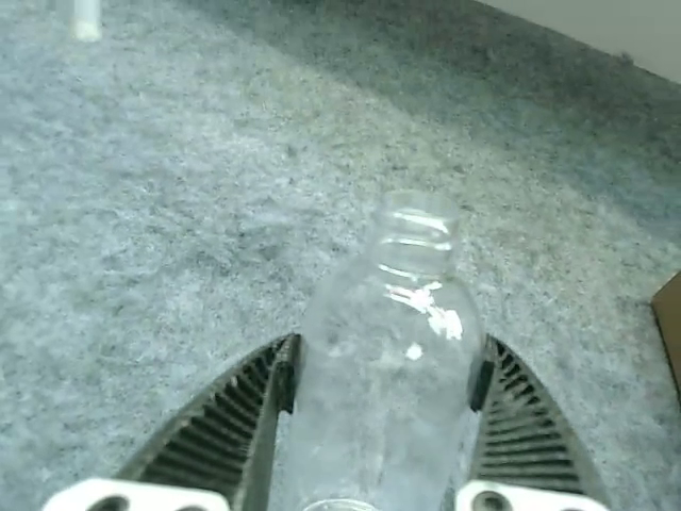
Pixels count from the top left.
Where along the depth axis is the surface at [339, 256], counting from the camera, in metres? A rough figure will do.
about 0.22 metres

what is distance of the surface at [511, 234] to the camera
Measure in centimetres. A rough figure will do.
about 24 centimetres

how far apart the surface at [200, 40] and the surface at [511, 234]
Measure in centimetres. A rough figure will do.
about 22 centimetres

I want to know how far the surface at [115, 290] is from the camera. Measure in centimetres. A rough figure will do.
about 19 centimetres

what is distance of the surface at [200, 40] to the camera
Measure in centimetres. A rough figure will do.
about 30 centimetres

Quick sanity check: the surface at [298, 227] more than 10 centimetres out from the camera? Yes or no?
yes

